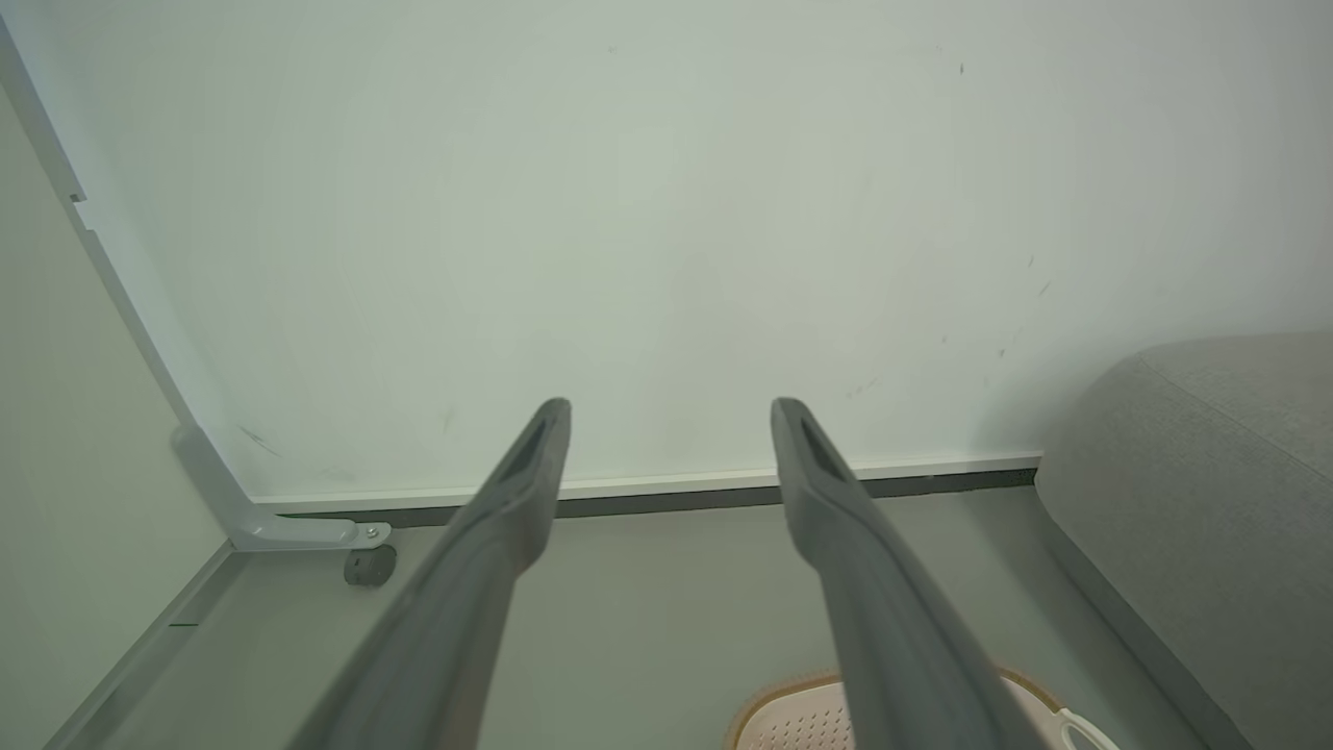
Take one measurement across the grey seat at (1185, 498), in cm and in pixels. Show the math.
Real span ~ 38.3 cm
Edges: (1185, 344), (1185, 715)
Span in the image = 715 - 344 = 371 px
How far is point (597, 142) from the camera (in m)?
0.505
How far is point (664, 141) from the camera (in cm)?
51.0
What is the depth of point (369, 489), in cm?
70.8
